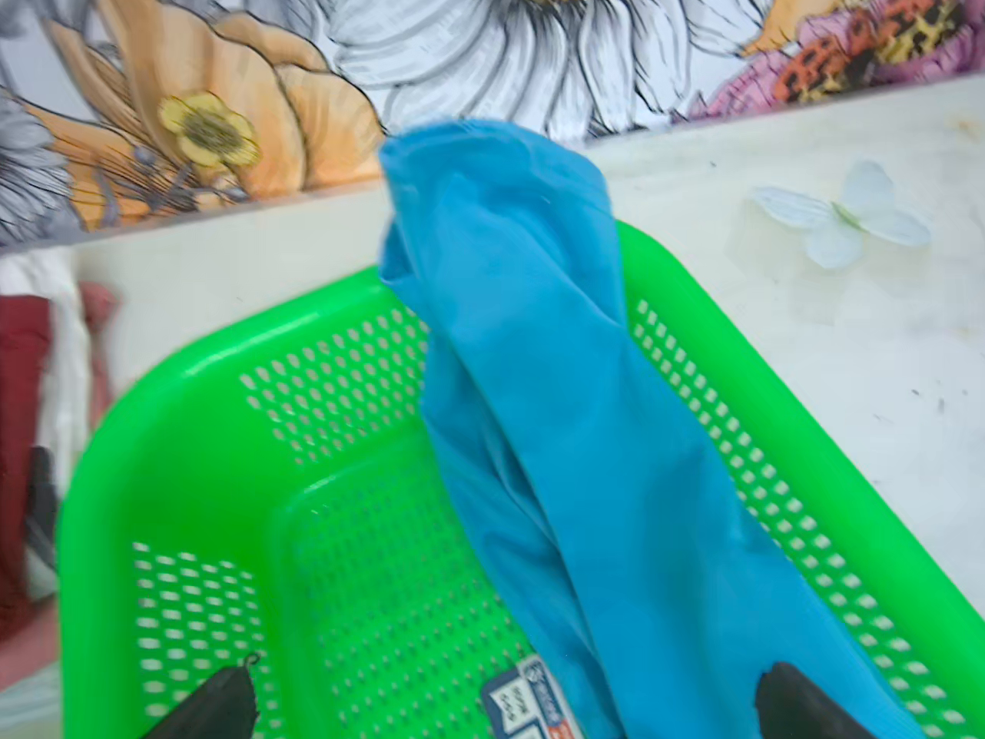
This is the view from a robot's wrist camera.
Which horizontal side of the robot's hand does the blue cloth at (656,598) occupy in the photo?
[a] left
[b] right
[b]
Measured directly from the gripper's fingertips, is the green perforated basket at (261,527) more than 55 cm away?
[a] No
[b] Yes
[a]
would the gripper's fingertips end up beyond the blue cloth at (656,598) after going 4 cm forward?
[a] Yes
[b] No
[b]
